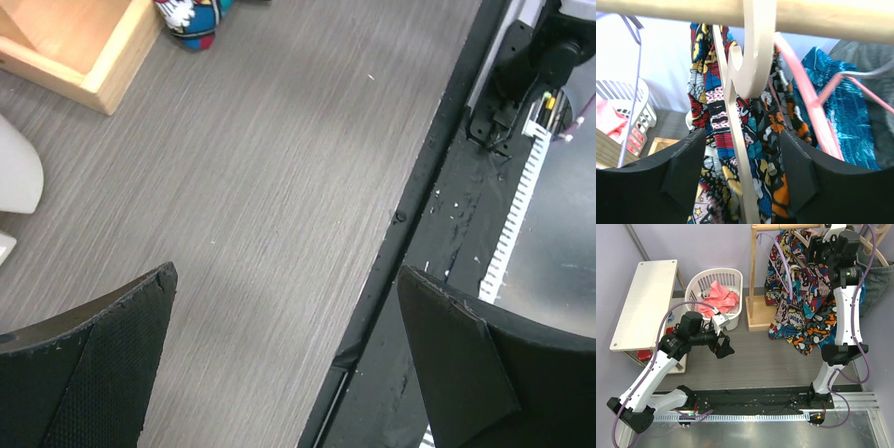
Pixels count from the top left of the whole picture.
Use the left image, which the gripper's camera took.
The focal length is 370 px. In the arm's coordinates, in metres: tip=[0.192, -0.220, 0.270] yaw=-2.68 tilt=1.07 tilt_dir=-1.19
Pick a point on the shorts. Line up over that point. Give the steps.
Shorts: at (190, 18)
Going straight down, the gripper lands at: (257, 287)
Offset right in the image ≈ -0.080 m
Offset up in the image ≈ 0.284 m
Image right, in the arm's axes = (cos(yaw), sin(yaw)) = (cos(-2.68), sin(-2.68)) = (-0.895, -0.445)
Image up, in the arm's axes = (-sin(yaw), cos(yaw)) = (0.445, -0.895)
Move = offset right × image right + offset up × image up = -0.080 × (-0.895, -0.445) + 0.284 × (0.445, -0.895) = (0.198, -0.219) m
Target = tip + move = (0.192, -0.220) + (0.198, -0.219) = (0.390, -0.439) m
Distance to move = √(0.198² + (-0.219)²) = 0.295 m
Lined up before the move (within 0.02 m)? 0.295 ≥ 0.02, so no
